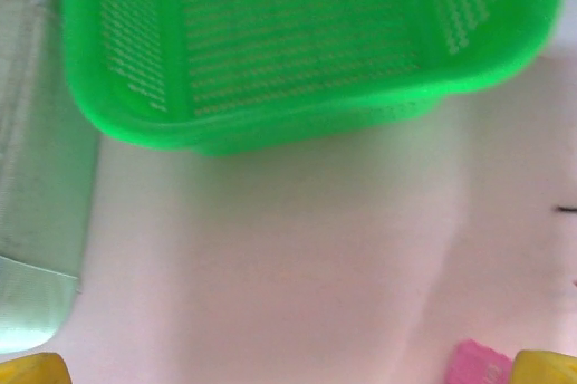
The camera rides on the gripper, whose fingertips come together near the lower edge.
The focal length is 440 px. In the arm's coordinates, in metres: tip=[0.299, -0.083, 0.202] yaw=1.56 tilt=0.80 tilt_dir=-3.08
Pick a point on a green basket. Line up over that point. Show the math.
Green basket: at (207, 47)
Where the gripper would land: (310, 371)
Error right in the image ≈ -0.074 m
Error up in the image ≈ 0.238 m
Image right, in the arm's axes = (cos(yaw), sin(yaw)) = (cos(1.56), sin(1.56)) = (0.011, 1.000)
Image up, in the arm's axes = (-sin(yaw), cos(yaw)) = (-1.000, 0.011)
Move = error right * image right + error up * image up = -0.074 * (0.011, 1.000) + 0.238 * (-1.000, 0.011) = (-0.239, -0.071) m
Goal = tip + move = (0.299, -0.083) + (-0.239, -0.071) = (0.060, -0.154) m
Length of the move = sqrt((-0.239)^2 + (-0.071)^2) = 0.249 m
Lined up before moving (within 0.02 m)? 0.249 >= 0.02, so no
